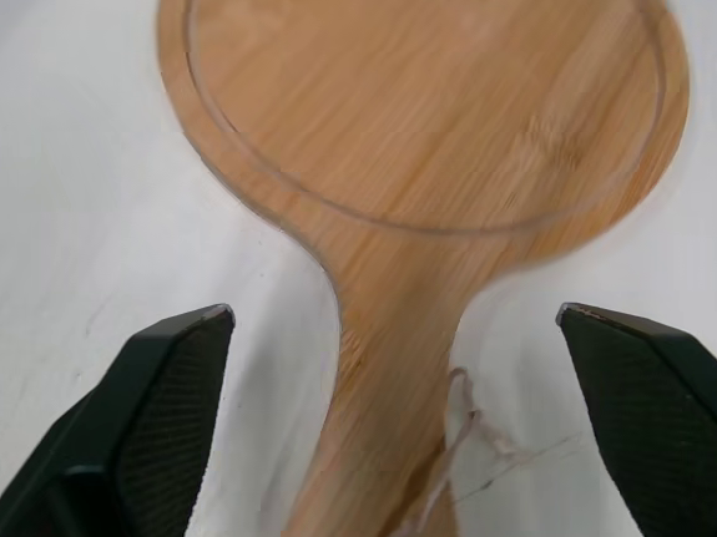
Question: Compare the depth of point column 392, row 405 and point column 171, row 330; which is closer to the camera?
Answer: point column 171, row 330

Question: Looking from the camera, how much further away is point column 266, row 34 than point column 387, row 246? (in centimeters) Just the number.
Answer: 2.4

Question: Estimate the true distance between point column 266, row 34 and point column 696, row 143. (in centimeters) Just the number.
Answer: 16.7

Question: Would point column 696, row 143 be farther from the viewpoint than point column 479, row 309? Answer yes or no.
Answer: Yes.

